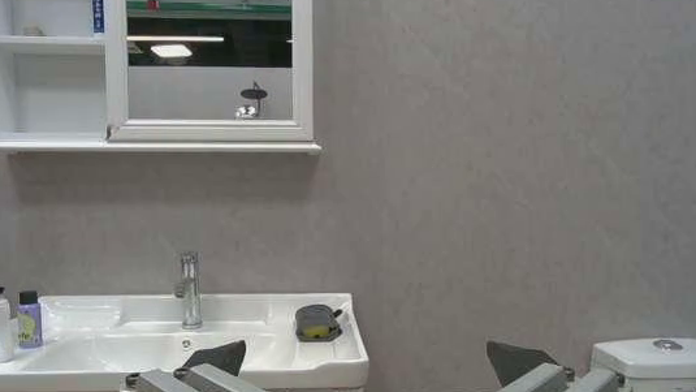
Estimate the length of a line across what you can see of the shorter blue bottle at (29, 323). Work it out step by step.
Physical size ≈ 12.5 cm
Edge pixels: (28, 290), (30, 348)
Size in pixels = √((30 − 28)² + (348 − 290)²) = 58 px
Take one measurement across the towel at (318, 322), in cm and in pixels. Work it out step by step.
Physical size ≈ 10.5 cm
Edge pixels: (294, 322), (338, 322)
Size in pixels = 338 − 294 = 44 px
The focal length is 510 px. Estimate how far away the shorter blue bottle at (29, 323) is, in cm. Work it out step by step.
Distance = focal length × physical size ÷ size in pixels = 510 × 12.5 ÷ 58 = 109.9 cm
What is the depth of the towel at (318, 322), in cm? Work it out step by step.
Distance = focal length × physical size ÷ size in pixels = 510 × 10.5 ÷ 44 = 121.7 cm
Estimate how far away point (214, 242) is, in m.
1.338
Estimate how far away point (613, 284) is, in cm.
142.0
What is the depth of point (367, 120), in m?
1.339
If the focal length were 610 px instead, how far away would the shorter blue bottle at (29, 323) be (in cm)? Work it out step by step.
Distance = focal length × physical size ÷ size in pixels = 610 × 12.5 ÷ 58 = 131.5 cm
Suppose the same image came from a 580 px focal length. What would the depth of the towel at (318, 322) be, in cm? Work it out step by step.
Distance = focal length × physical size ÷ size in pixels = 580 × 10.5 ÷ 44 = 138.4 cm
